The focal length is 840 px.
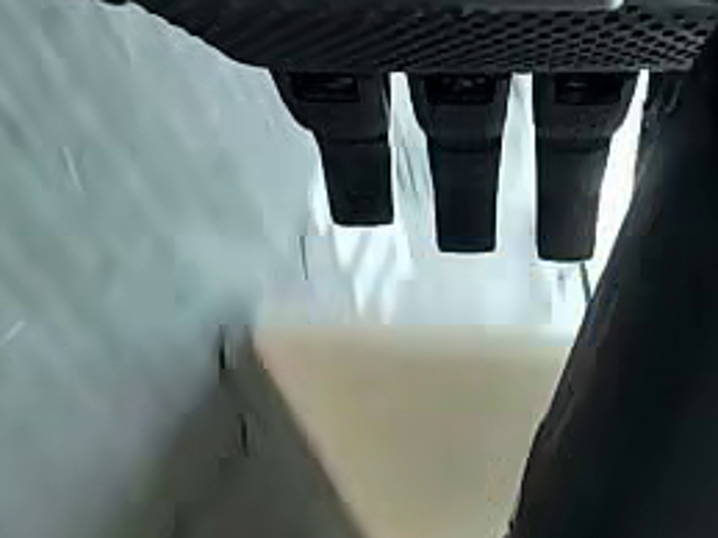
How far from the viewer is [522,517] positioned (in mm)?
88

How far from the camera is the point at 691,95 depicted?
6.5 cm

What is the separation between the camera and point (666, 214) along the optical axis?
0.215 ft

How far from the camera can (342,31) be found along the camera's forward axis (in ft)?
0.333

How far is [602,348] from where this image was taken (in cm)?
7.4

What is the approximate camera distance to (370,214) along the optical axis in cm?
20.6

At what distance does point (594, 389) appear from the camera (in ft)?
0.248
